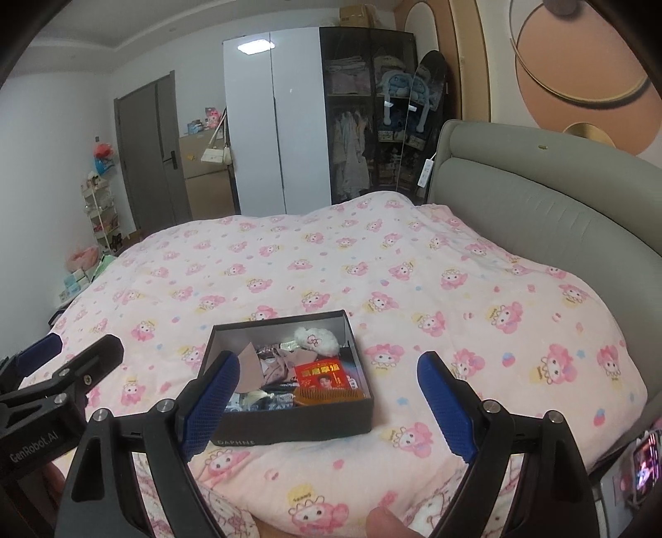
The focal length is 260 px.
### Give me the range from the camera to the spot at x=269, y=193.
Approximately 78 in

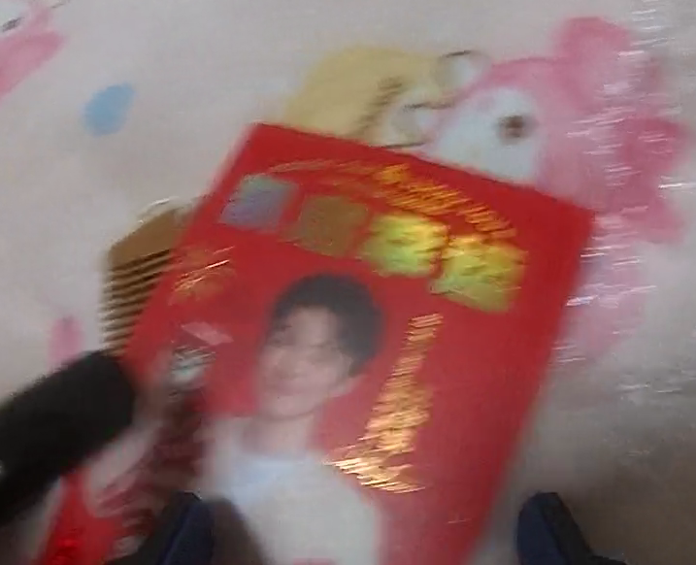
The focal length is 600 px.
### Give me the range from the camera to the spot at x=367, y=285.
Approximately 5 in

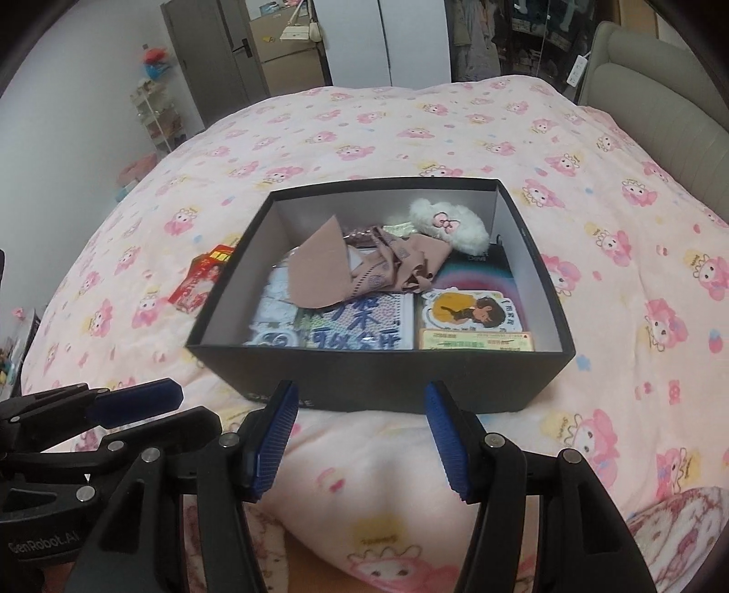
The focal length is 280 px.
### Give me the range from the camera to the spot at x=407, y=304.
Approximately 11 in

